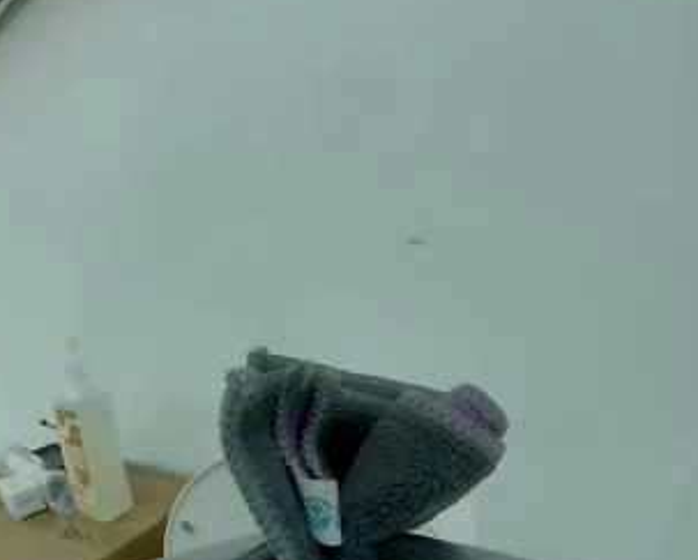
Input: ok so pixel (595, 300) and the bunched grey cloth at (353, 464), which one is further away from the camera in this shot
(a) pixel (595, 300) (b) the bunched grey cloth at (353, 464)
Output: a
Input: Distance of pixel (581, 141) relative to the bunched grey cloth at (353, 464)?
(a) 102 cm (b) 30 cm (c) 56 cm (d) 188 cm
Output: c
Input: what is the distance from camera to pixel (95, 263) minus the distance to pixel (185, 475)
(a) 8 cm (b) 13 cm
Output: b
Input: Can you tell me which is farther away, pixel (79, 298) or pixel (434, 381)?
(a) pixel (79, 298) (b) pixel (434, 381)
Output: a
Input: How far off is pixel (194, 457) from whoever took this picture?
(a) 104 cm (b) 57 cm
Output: b
